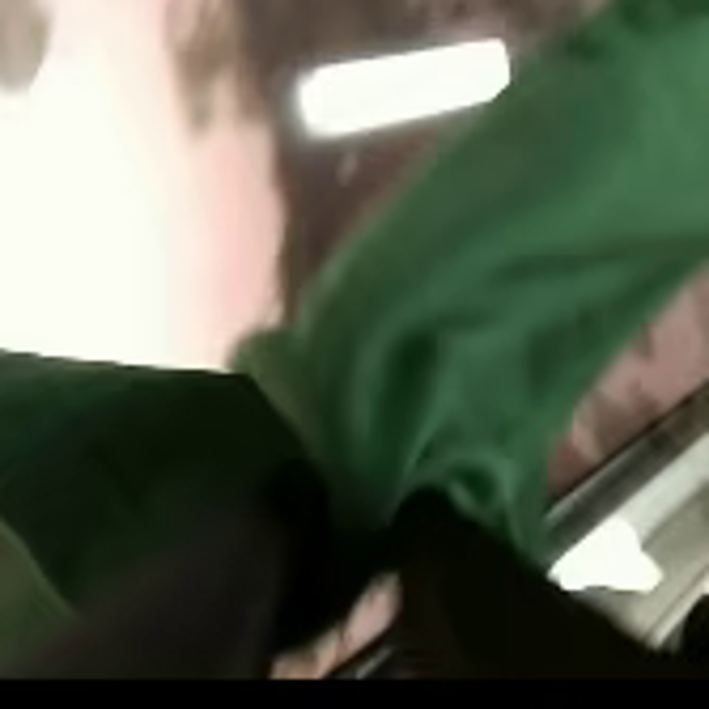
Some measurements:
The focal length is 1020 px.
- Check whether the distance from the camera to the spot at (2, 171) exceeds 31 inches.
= no
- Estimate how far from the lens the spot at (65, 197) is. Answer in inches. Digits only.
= 17.4
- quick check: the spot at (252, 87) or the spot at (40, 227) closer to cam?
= spot at (40, 227)
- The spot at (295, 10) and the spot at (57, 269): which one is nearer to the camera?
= spot at (57, 269)
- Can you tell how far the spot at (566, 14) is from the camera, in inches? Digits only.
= 29.4
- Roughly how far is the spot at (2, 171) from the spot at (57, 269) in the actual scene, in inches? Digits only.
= 1.8
